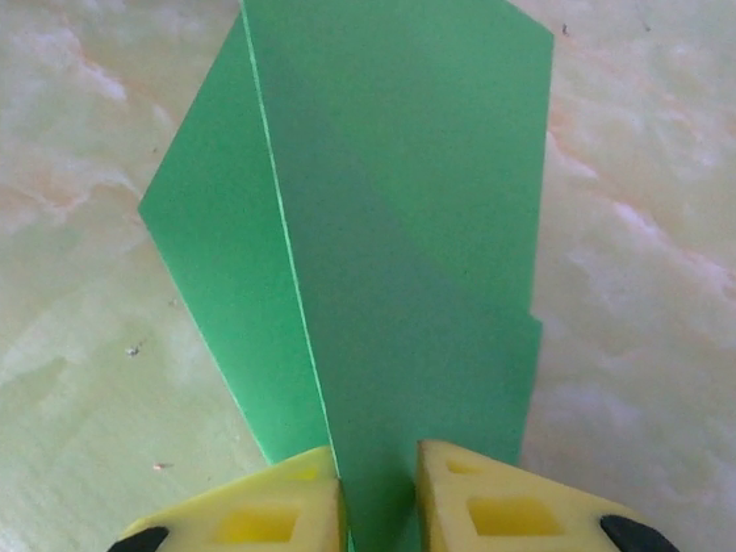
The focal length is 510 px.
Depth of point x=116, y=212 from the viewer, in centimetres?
Somewhere near 12.8 centimetres.
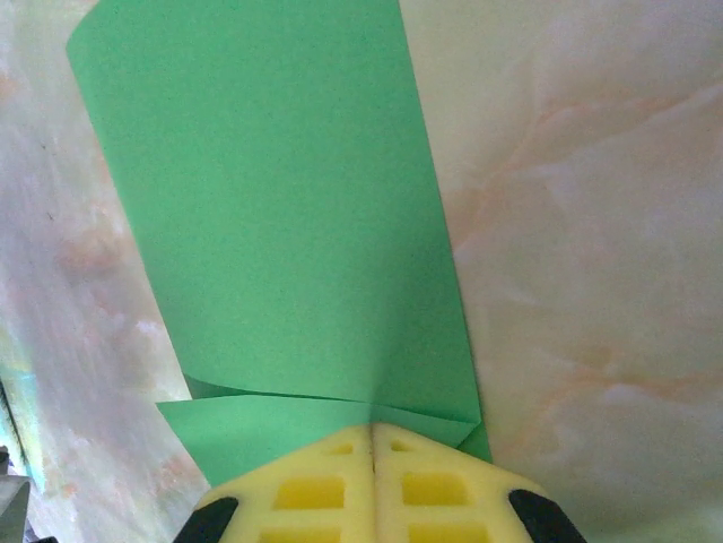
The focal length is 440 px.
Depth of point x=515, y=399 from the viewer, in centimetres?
Somewhere near 7.1 centimetres.
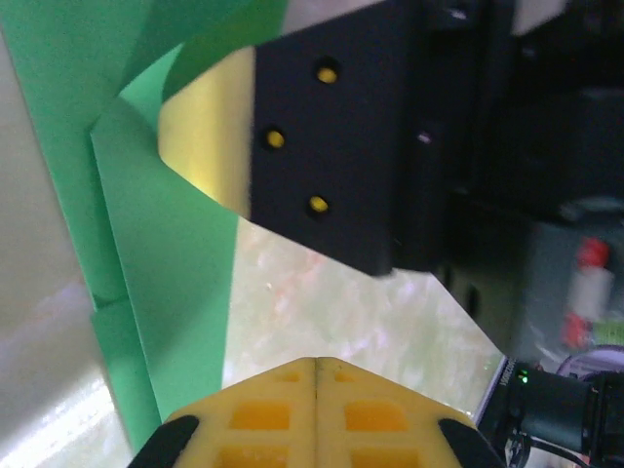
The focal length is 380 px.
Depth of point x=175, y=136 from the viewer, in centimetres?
Somewhere near 9.8 centimetres.
